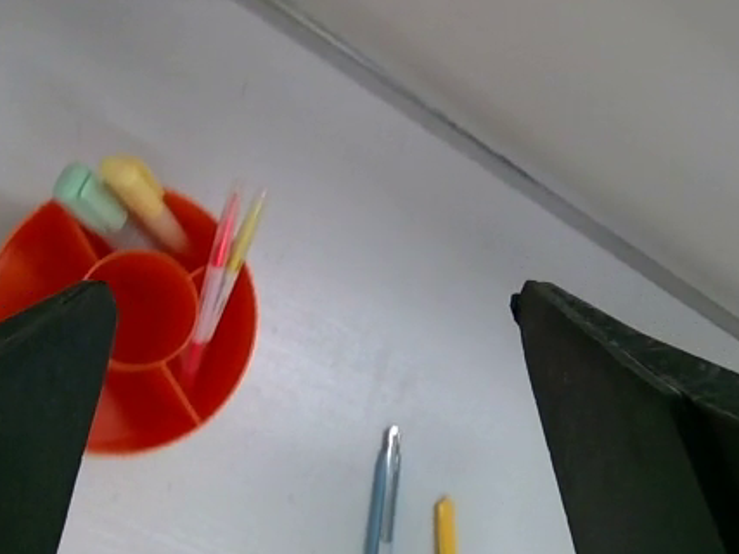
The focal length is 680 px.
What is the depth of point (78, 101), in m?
0.47
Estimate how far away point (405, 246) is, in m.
0.58
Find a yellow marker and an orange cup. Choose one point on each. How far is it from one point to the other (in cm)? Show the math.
Yellow marker: pixel (127, 177), depth ≈ 34.3 cm
Orange cup: pixel (147, 411), depth ≈ 38.3 cm
Offset in the image plane ≈ 13.0 cm
Depth offset = 38.3 − 34.3 = 4.0 cm
Distance = √(offset in the image plane² + depth offset²) = √(13.0² + 4.0²) = 13.6 cm
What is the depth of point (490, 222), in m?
0.63
